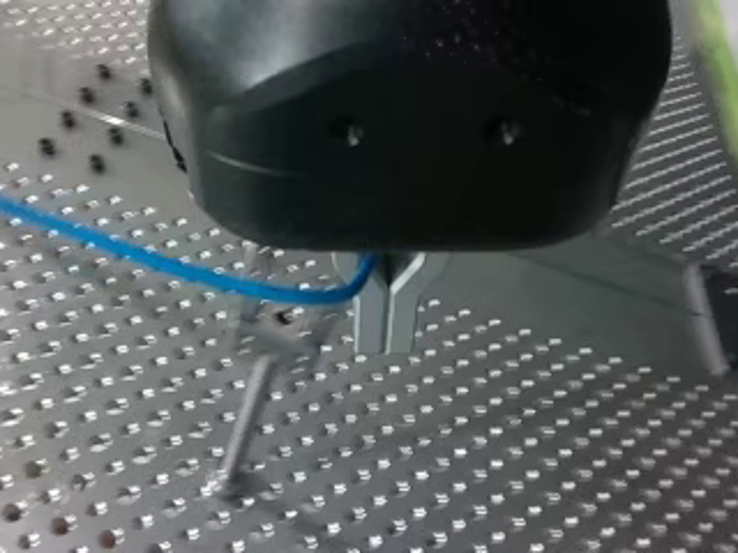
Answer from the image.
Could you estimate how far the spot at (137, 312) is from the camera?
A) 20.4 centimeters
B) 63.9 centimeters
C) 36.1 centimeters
C
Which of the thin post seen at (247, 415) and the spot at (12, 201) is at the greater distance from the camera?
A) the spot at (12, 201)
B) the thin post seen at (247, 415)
A
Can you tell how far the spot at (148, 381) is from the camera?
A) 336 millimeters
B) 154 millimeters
A
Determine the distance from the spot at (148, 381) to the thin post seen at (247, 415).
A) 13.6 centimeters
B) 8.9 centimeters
B
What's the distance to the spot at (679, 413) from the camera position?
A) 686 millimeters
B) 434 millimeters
B
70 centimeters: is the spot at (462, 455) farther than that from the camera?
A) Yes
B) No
B
